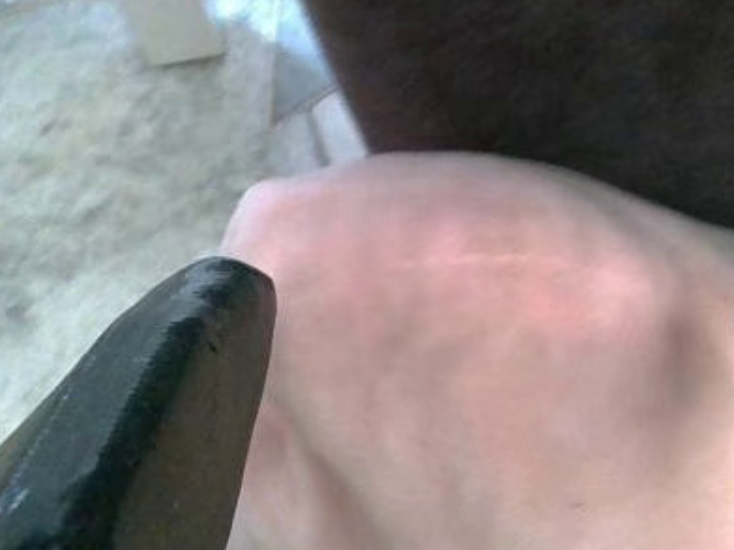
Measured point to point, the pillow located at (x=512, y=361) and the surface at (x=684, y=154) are 8 centimetres apart.
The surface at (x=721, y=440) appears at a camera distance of 11 centimetres.
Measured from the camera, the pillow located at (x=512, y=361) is 11 centimetres away.
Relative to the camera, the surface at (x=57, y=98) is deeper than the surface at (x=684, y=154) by 38 centimetres.
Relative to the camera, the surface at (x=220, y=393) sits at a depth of 8 centimetres.
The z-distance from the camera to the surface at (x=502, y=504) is 11 centimetres.
